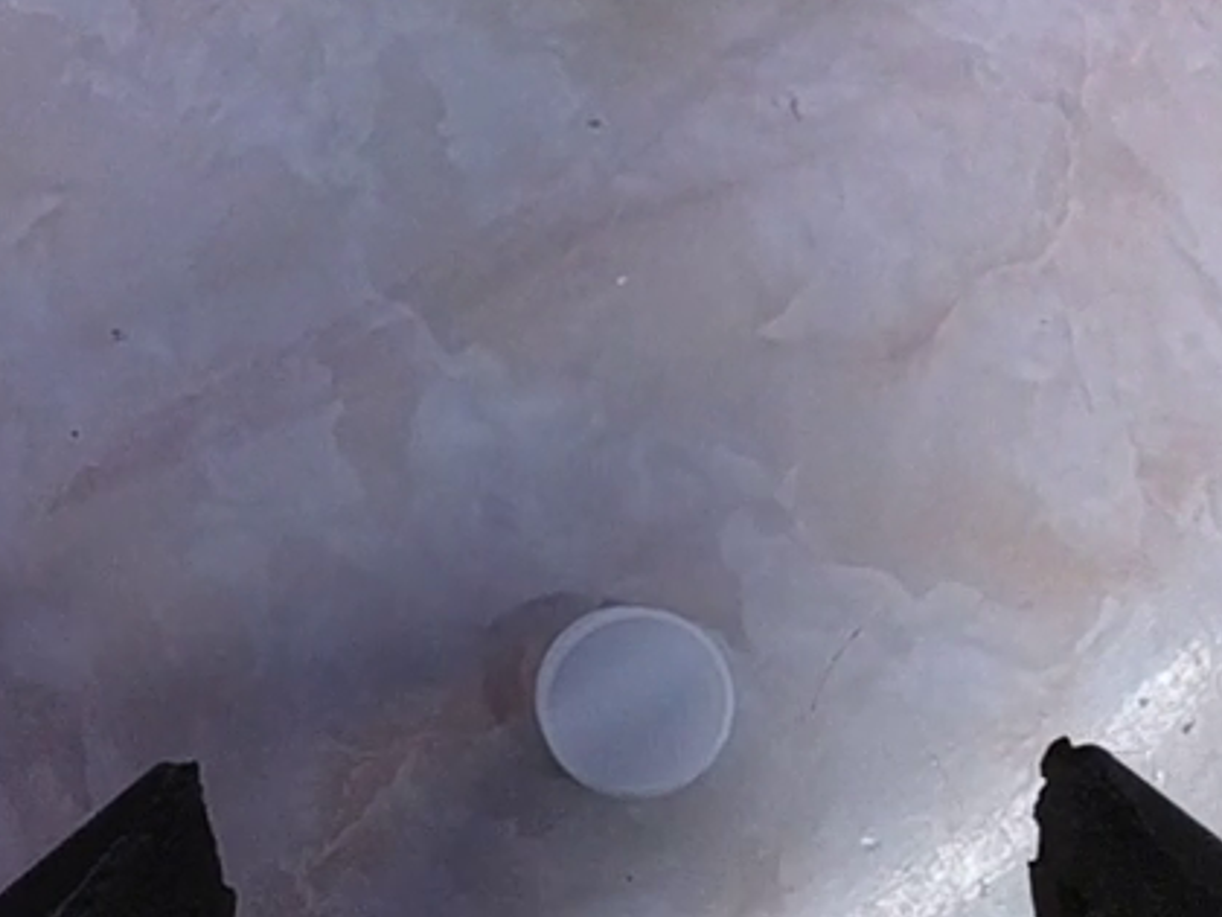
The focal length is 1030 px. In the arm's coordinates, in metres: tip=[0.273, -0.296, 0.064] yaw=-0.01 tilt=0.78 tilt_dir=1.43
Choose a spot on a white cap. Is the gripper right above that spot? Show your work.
White cap: pixel (632, 691)
Where the gripper would land: (585, 767)
Error right in the picture ≈ 0.007 m
Error up in the picture ≈ 0.011 m
Picture right, in the arm's axes = (cos(yaw), sin(yaw)) = (cos(-0.01), sin(-0.01)) = (1.000, -0.010)
Picture up, in the arm's axes = (-sin(yaw), cos(yaw)) = (0.010, 1.000)
Move = error right × picture right + error up × picture up = 0.007 × (1.000, -0.010) + 0.011 × (0.010, 1.000) = (0.007, 0.011) m
New position = tip + move = (0.273, -0.296) + (0.007, 0.011) = (0.280, -0.285) m
Length of the move = √(0.007² + 0.011²) = 0.013 m
Lined up (within 0.02 m)? 0.013 < 0.02, so yes
